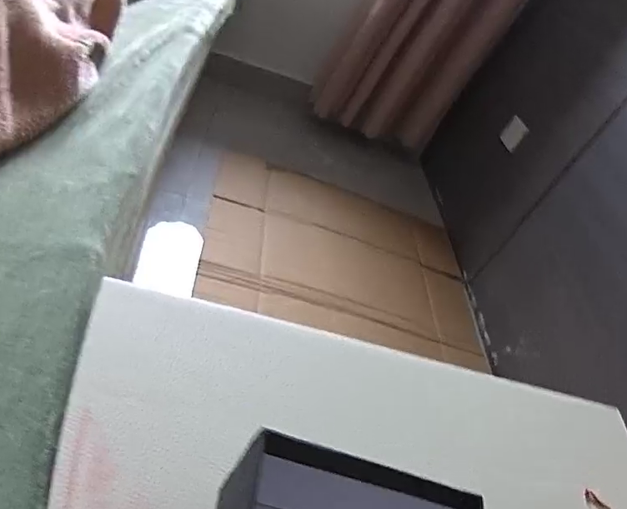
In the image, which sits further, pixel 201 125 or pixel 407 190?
pixel 407 190

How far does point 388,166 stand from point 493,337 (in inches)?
29.13

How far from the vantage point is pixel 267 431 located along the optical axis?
0.565 feet

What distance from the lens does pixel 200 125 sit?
1381 mm

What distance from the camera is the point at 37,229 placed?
277 mm

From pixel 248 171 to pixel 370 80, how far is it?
0.513 meters

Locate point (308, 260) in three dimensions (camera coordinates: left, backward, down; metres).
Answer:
(0.012, -1.114, 0.012)

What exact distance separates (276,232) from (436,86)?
2.656ft

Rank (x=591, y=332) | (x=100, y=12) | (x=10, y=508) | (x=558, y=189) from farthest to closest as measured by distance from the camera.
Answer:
1. (x=558, y=189)
2. (x=591, y=332)
3. (x=100, y=12)
4. (x=10, y=508)

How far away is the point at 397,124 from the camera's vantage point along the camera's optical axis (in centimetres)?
168.1

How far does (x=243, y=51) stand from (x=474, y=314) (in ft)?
3.614

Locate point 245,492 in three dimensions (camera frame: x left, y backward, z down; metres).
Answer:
(0.024, -0.162, 0.081)

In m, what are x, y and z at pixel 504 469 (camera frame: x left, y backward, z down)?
(-0.122, -0.286, 0.131)

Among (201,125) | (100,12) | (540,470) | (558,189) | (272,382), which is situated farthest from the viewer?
(201,125)

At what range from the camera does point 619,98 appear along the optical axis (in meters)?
0.977

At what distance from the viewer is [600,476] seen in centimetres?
32.0

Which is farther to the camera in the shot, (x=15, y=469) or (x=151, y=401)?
(x=151, y=401)

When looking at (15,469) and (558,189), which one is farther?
(558,189)

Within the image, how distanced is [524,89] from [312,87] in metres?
0.686

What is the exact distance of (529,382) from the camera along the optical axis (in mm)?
974

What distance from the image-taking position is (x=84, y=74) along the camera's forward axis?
0.388 meters

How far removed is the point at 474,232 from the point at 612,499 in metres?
1.103

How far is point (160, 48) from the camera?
565 mm
